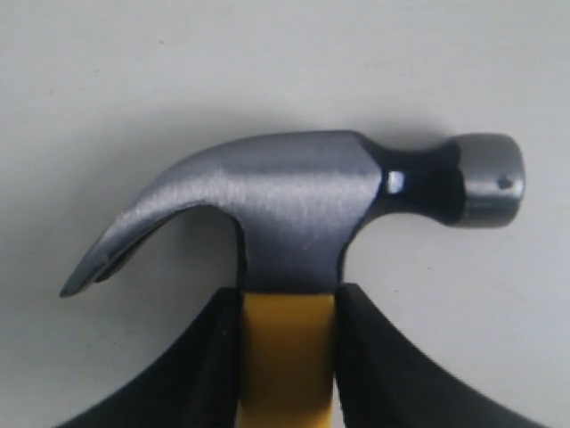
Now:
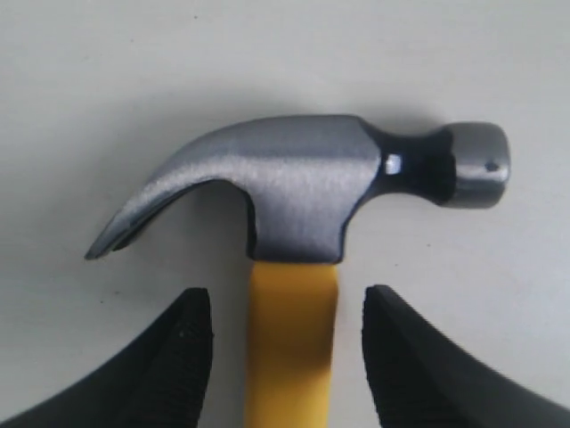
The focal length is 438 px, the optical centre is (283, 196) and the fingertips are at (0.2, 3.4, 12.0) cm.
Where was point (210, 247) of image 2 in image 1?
[198, 279]
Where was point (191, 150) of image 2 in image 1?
[173, 174]
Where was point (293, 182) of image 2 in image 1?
[285, 205]
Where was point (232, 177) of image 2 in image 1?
[219, 202]
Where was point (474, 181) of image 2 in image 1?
[485, 199]
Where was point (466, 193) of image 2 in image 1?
[477, 211]
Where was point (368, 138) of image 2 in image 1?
[367, 155]
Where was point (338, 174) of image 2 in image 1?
[335, 195]
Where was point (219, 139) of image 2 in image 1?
[203, 162]
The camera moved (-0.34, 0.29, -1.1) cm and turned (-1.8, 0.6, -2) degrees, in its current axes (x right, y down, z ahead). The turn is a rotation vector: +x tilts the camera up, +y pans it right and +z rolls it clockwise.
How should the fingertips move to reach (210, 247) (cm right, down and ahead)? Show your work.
In image 1: (198, 279)
Lens distortion: small
Without the rotation = (198, 279) rotated by (1.8, -0.6, 2) degrees = (191, 262)
Disparity in x = 191 - 210 = -19 px
Pixels from centre = 191 - 283 = -92 px
Depth = (focal length · move right - pixels from centre · move ahead) / disparity = (438 · (-0.34) - (-92) · (-1.1)) / (-19) = (-148.92 - 101.2) / (-19) = -250.12 / (-19) = 13.2 cm
Right of the camera = (x - centre x) · depth / focal length = (210 - 283) · 13.2 / 438 = -2.2 cm
Down from the camera = (y - centre y) · depth / focal length = (247 - 196) · 13.2 / 438 = 1.5 cm
From the fingertips = (right, down, depth) - fingertips = (-2.2, 1.5, 13.2) - (0.2, 3.4, 12.0) = (-2.4, -1.9, 1.2) cm
Between the fingers? no
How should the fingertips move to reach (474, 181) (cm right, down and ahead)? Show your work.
In image 1: (485, 199)
Lens distortion: small
Without the rotation = (485, 199) rotated by (1.8, -0.6, 2) degrees = (479, 192)
Disparity in y = 192 - 181 = 11 px
Pixels from centre = 192 - 196 = -4 px
Depth = (focal length · move down - pixels from centre · move ahead) / disparity = (438 · 0.29 - (-4) · (-1.1)) / 11 = (127.02 - 4.4) / 11 = 122.62 / 11 = 11.1 cm
Right of the camera = (x - centre x) · depth / focal length = (474 - 283) · 11.1 / 438 = 4.8 cm
Down from the camera = (y - centre y) · depth / focal length = (181 - 196) · 11.1 / 438 = -0.4 cm
From the fingertips = (right, down, depth) - fingertips = (4.8, -0.4, 11.1) - (0.2, 3.4, 12.0) = (4.6, -3.8, -0.9) cm
Between the fingers? no
